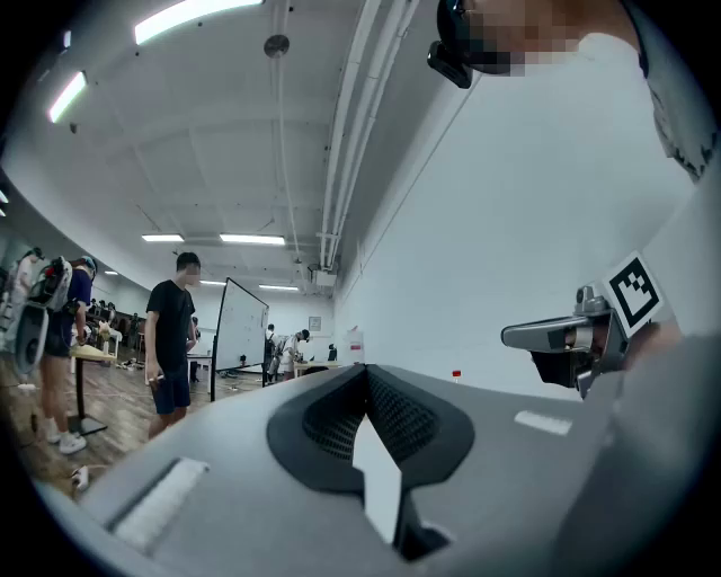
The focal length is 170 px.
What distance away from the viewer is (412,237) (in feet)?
3.604

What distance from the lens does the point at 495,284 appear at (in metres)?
0.505

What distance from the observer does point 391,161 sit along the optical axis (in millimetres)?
1570

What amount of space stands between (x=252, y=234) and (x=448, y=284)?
117.64 inches

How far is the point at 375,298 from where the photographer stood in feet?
5.909

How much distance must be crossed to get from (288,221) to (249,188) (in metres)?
1.006

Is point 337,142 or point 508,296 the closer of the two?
point 508,296

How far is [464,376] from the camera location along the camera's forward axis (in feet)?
1.920

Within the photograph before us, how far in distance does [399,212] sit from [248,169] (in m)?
2.563

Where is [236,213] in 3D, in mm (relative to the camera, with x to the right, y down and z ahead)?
(-2537, -1482, 2822)

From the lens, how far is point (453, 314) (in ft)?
2.312

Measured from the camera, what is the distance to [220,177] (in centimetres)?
205.7

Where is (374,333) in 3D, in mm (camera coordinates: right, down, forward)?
(139, 493, 1762)

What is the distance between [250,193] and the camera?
8.160ft

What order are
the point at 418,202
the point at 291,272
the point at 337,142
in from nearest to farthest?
the point at 418,202 → the point at 337,142 → the point at 291,272

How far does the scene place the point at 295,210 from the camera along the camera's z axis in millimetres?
2974

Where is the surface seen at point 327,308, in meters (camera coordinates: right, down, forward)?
(-1.139, 0.719, 5.553)

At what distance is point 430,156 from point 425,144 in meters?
0.148

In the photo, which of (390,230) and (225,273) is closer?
(390,230)

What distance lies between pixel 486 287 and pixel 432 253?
40.4 centimetres

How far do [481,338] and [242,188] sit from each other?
3.647 meters

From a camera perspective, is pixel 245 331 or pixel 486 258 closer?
pixel 486 258

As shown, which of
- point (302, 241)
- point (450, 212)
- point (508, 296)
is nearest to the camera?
point (508, 296)
